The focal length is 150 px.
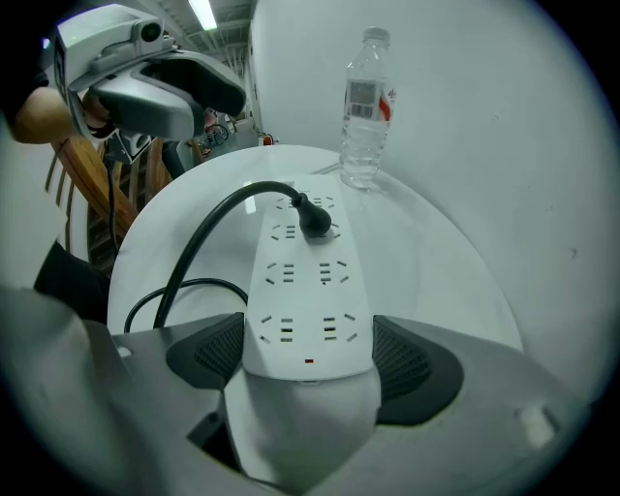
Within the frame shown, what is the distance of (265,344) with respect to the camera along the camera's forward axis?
0.086 meters

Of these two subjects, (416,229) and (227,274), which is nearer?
(227,274)

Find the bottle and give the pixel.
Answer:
[366, 108]

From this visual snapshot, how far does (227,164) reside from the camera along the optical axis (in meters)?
0.305

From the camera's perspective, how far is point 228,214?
0.202 metres

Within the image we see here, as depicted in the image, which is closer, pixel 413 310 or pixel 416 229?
pixel 413 310

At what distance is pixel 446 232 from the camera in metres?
0.178

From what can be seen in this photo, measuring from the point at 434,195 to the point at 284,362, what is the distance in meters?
0.320

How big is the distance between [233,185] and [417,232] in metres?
0.316

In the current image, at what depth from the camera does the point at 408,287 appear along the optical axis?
0.138m

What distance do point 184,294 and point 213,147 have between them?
4029 millimetres

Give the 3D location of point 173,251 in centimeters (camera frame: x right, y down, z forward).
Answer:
(-19.5, 0.8, 16.5)

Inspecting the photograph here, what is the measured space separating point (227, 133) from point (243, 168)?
4.048 m

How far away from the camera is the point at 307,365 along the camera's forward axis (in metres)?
0.079

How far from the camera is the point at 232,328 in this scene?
0.229ft

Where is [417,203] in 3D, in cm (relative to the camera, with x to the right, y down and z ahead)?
(18.5, -7.2, 21.4)

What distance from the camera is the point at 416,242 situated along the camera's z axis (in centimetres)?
17.0

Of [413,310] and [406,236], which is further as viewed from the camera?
[406,236]

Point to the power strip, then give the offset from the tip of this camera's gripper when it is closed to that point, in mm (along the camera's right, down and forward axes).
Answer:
(302, 292), offset (2, -18, 2)
